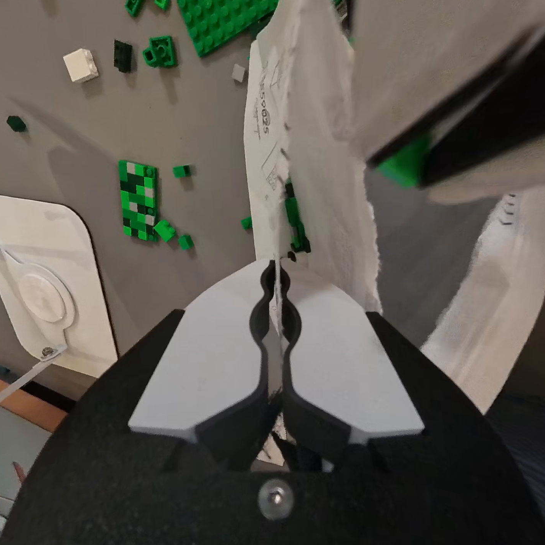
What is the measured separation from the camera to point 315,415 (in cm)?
6.6

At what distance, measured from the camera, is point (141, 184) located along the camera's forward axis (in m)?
0.260

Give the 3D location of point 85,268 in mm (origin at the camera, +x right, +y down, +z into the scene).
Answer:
(-195, -3, 325)

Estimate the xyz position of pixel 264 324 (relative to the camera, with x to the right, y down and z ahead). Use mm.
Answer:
(-3, 18, 104)

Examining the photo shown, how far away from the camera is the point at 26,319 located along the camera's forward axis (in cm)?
39.4

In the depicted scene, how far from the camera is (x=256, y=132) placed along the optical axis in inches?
5.99

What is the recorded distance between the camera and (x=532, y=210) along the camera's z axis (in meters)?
0.142

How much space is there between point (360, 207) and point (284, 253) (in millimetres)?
40

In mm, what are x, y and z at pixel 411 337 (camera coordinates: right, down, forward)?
(110, 53, 243)

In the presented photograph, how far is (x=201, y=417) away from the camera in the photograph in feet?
0.211

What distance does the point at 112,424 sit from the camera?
0.063 m

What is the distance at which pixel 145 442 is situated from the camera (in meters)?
0.060

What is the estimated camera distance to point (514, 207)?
0.461 feet

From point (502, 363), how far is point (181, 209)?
0.238 meters

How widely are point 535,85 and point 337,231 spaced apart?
0.081 metres

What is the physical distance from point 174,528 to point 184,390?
2.8 cm
